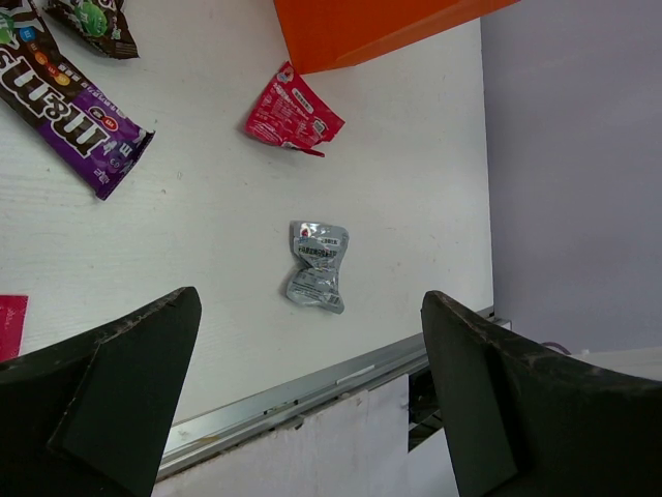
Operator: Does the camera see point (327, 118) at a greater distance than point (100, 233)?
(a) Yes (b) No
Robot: a
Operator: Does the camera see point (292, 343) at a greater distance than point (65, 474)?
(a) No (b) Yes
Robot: b
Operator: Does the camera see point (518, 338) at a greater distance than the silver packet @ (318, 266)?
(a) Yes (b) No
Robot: b
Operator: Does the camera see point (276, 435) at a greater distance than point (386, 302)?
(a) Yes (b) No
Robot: b
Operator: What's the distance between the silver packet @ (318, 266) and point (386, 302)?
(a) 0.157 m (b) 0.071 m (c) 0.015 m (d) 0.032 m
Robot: a
